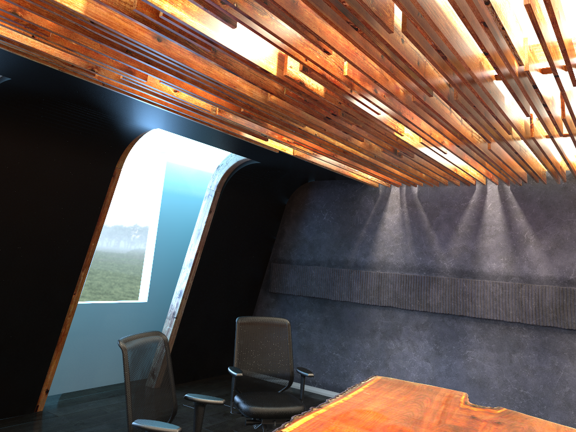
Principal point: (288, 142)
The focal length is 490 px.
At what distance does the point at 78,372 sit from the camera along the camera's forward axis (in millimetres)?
6227

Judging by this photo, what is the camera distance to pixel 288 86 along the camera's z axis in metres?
3.38

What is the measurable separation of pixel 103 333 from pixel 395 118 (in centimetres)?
505

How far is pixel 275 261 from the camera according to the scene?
7.94 metres

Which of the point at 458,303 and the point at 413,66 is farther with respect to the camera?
the point at 458,303

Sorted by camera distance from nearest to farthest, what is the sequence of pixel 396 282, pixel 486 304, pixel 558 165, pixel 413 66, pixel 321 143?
pixel 413 66, pixel 321 143, pixel 558 165, pixel 486 304, pixel 396 282

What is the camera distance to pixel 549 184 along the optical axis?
5.95 metres

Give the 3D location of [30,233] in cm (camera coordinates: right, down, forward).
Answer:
(-255, 91, 488)

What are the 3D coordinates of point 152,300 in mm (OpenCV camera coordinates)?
(-1987, 2330, 7246)

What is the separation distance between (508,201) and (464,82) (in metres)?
3.73

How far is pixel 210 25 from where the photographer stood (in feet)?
8.79

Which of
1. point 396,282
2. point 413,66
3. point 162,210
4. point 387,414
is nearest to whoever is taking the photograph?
point 413,66

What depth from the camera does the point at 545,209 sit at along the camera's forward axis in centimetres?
591

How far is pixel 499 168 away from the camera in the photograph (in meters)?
5.21

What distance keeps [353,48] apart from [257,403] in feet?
10.3

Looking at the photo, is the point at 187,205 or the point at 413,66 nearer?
the point at 413,66

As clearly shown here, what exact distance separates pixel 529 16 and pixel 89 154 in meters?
4.42

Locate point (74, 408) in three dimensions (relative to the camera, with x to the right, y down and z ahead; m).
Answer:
(-2.39, 2.98, 5.53)

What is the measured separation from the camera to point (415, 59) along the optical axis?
2887 mm

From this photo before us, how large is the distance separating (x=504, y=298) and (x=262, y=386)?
3.14 meters

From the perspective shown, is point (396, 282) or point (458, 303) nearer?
point (458, 303)

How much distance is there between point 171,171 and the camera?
7723 mm

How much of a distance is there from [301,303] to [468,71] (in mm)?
5520
